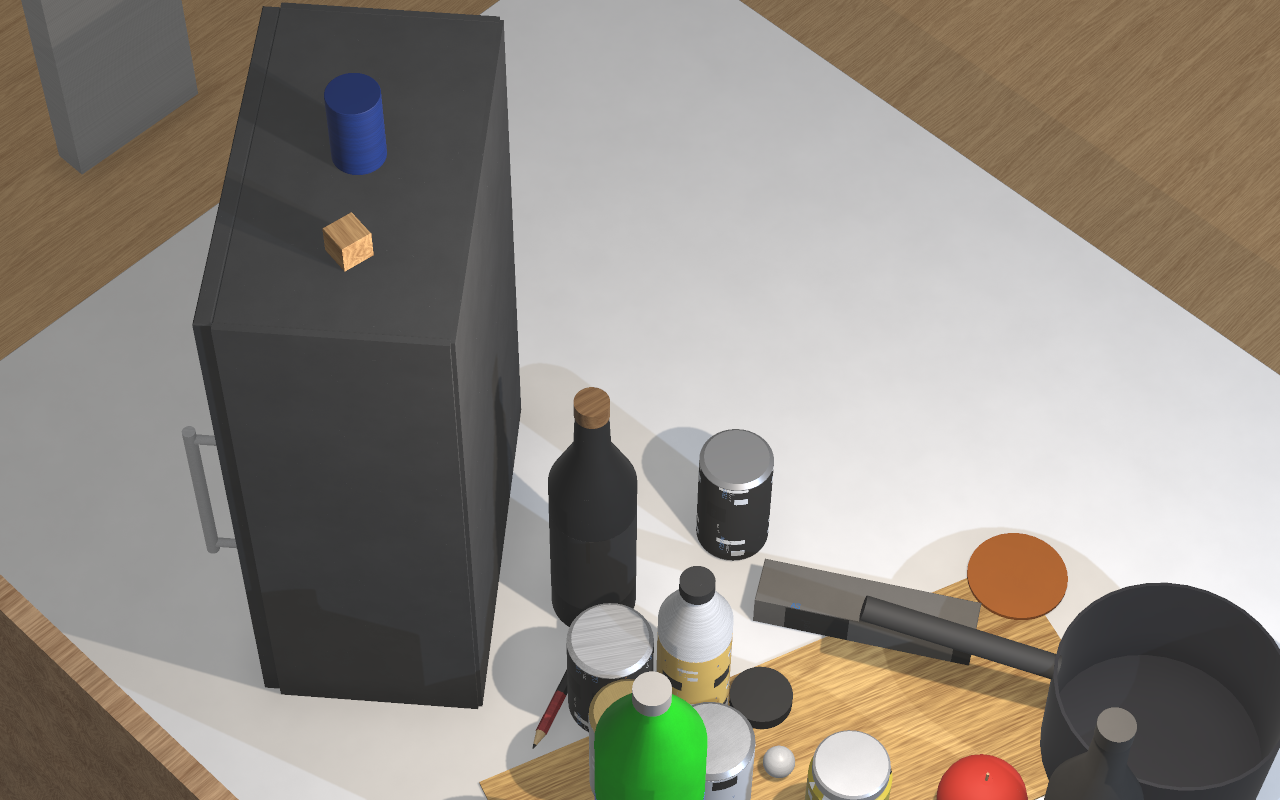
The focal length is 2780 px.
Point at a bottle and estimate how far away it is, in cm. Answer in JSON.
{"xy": [650, 745], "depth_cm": 211.0}
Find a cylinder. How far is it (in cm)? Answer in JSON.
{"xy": [355, 123], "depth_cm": 205.6}
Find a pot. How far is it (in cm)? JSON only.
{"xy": [1152, 671], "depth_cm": 245.7}
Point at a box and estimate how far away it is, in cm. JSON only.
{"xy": [842, 606], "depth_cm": 245.5}
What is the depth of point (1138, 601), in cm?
239.6
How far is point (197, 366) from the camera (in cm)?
265.4
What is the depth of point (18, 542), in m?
2.54
